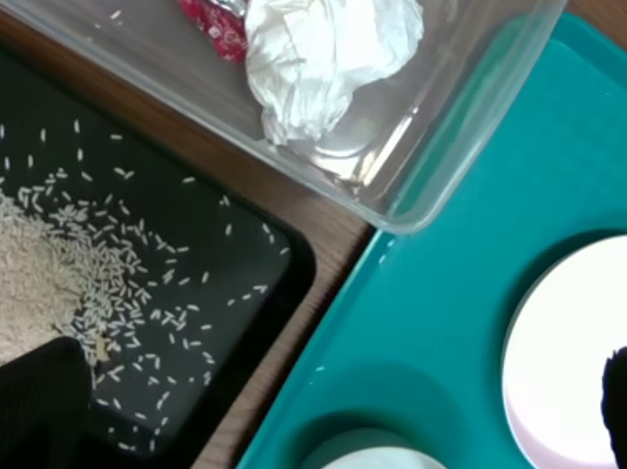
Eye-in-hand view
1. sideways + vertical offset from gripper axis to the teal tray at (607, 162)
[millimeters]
Shift 185 mm right and 87 mm down.
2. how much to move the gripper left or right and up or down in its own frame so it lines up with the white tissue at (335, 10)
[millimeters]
You'd move 8 mm left and 25 mm up.
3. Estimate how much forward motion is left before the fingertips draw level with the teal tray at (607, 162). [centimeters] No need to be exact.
The teal tray at (607, 162) is 28 cm ahead.
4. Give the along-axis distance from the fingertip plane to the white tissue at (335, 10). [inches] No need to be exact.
The white tissue at (335, 10) is 9 in ahead.
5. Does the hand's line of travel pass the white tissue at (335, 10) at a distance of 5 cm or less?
yep
